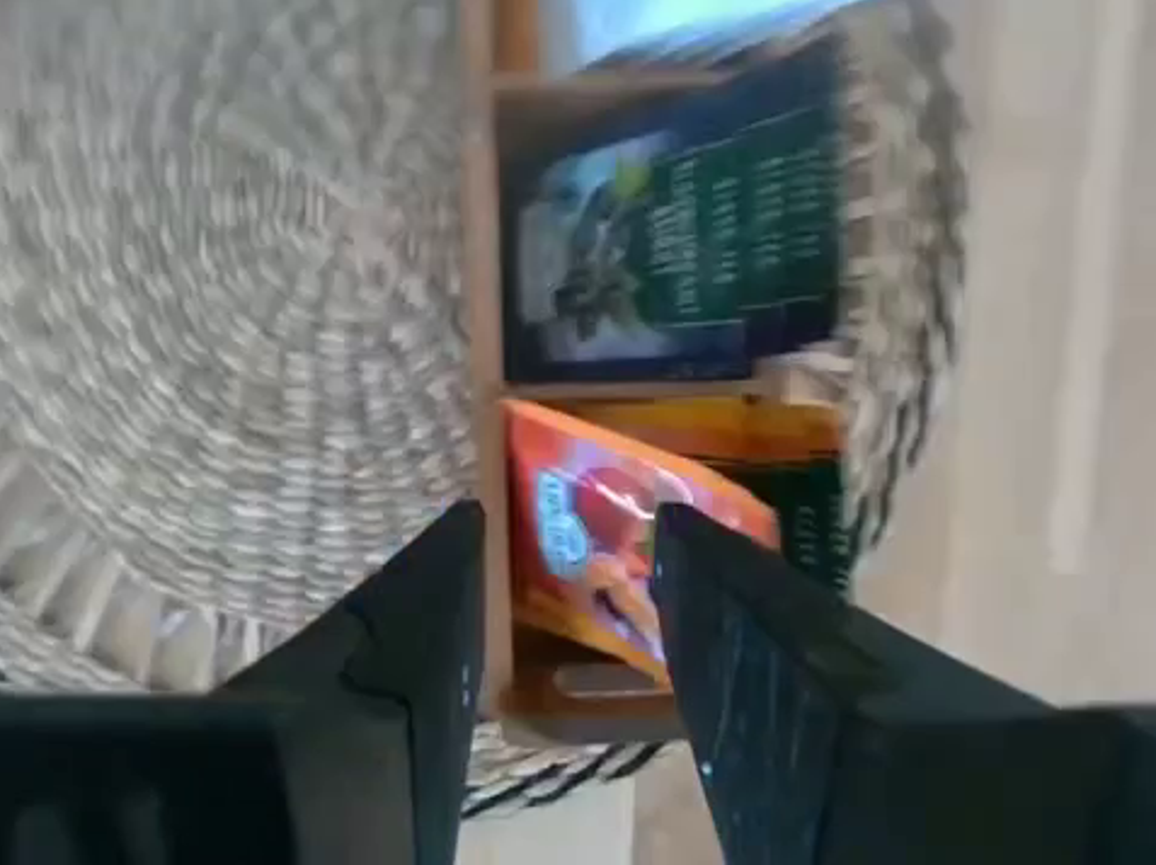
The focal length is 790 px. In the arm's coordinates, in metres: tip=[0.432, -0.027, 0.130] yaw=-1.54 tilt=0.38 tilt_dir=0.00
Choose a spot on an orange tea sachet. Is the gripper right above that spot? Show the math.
Orange tea sachet: at (626, 548)
Going straight down, the gripper lands at: (540, 515)
Gap right in the image ≈ 0.019 m
Gap up in the image ≈ -0.007 m
Image right, in the arm's axes = (cos(yaw), sin(yaw)) = (cos(-1.54), sin(-1.54)) = (0.031, -1.000)
Image up, in the arm's axes = (-sin(yaw), cos(yaw)) = (1.000, 0.031)
Move = gap right * image right + gap up * image up = 0.019 * (0.031, -1.000) + (-0.007) * (1.000, 0.031) = (-0.006, -0.019) m
Goal = tip + move = (0.432, -0.027) + (-0.006, -0.019) = (0.426, -0.046) m
Distance to move = sqrt((-0.006)^2 + (-0.019)^2) = 0.01992 m
Lined up (within 0.02 m)? 0.01992 < 0.02, so yes
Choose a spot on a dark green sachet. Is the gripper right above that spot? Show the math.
Dark green sachet: at (696, 241)
Going straight down, the gripper lands at: (540, 515)
Gap right in the image ≈ 0.036 m
Gap up in the image ≈ 0.064 m
Image right, in the arm's axes = (cos(yaw), sin(yaw)) = (cos(-1.54), sin(-1.54)) = (0.031, -1.000)
Image up, in the arm's axes = (-sin(yaw), cos(yaw)) = (1.000, 0.031)
Move = gap right * image right + gap up * image up = 0.036 * (0.031, -1.000) + 0.064 * (1.000, 0.031) = (0.065, -0.034) m
Goal = tip + move = (0.432, -0.027) + (0.065, -0.034) = (0.497, -0.061) m
Distance to move = sqrt(0.065^2 + (-0.034)^2) = 0.073 m
Lined up (within 0.02 m)? 0.073 >= 0.02, so no
